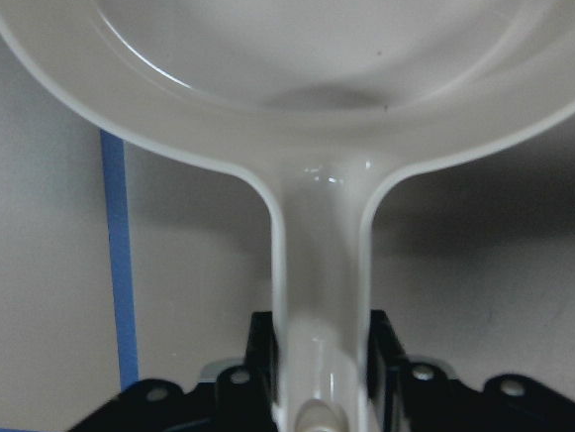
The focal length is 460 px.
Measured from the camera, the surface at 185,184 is 206 millimetres away.
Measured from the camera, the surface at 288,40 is 180 millimetres away.
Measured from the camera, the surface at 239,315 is 224 millimetres away.
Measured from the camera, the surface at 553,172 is 199 millimetres away.
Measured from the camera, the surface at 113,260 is 217 millimetres away.
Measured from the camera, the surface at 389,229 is 208 millimetres away.
